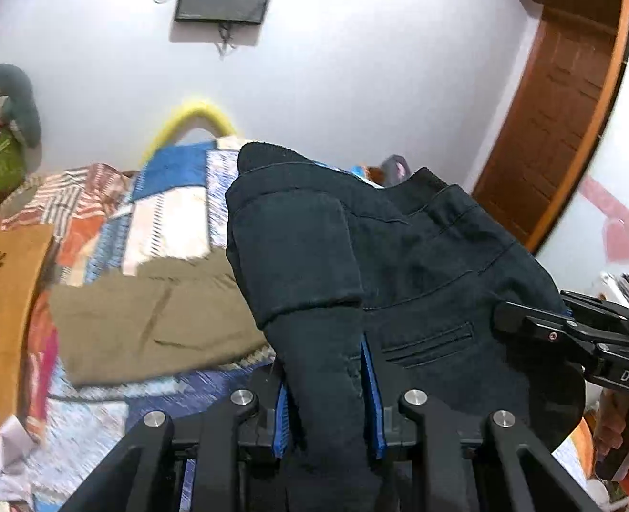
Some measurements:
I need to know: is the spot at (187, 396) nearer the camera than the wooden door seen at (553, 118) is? Yes
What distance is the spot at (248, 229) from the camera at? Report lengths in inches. 4.4
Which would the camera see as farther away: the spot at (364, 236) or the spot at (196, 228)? spot at (196, 228)
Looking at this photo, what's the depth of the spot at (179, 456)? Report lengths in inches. 2.5
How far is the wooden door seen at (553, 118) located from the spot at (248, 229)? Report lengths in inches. 92.5
